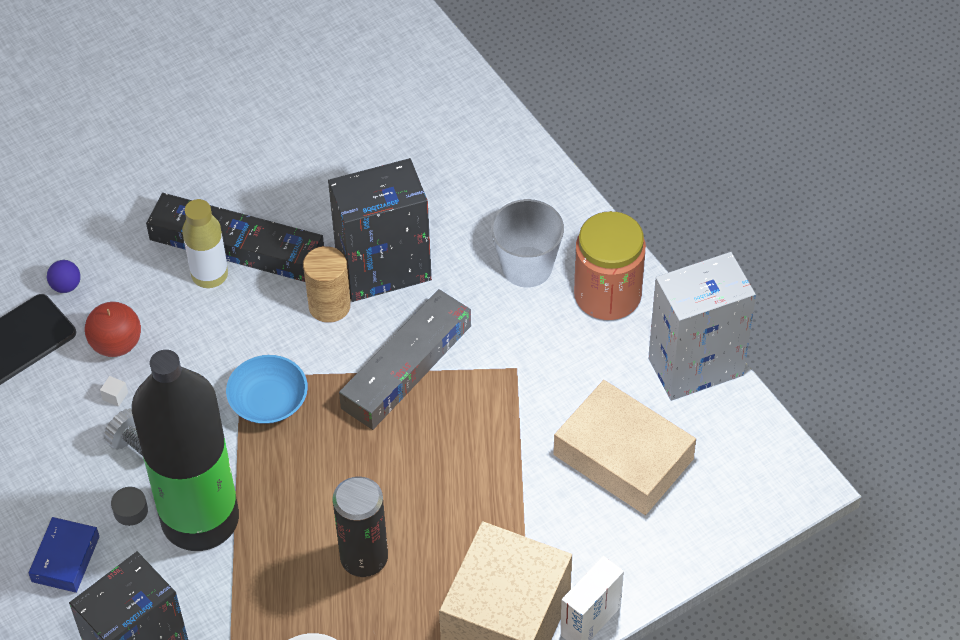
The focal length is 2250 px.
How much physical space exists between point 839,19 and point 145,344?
1.893 m

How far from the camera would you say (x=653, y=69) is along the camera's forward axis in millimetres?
4051

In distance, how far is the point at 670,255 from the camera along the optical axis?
12.513 feet

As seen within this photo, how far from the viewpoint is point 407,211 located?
8.436 feet

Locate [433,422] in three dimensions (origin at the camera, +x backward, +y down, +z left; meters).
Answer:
(-2.580, 0.117, 0.053)

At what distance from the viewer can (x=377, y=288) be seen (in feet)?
8.769

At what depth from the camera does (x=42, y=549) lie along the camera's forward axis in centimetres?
246.7

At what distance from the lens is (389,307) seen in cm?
267.4

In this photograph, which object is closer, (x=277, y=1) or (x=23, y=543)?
(x=23, y=543)

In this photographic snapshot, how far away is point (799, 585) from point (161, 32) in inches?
51.38

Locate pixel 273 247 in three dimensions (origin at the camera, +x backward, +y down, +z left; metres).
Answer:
(-2.683, -0.086, 0.246)

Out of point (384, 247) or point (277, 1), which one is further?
point (277, 1)

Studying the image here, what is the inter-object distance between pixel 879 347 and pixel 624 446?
1.297 m

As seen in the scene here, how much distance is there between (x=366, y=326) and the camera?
2.659 m

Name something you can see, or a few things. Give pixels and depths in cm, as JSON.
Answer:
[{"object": "bottle", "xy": [185, 454], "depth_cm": 232.2}, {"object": "box", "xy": [405, 359], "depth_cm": 258.5}]

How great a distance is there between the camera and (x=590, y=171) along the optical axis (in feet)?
12.858

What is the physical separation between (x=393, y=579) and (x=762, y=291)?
1.461 meters

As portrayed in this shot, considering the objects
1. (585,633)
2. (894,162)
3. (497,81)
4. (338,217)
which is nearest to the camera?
(585,633)
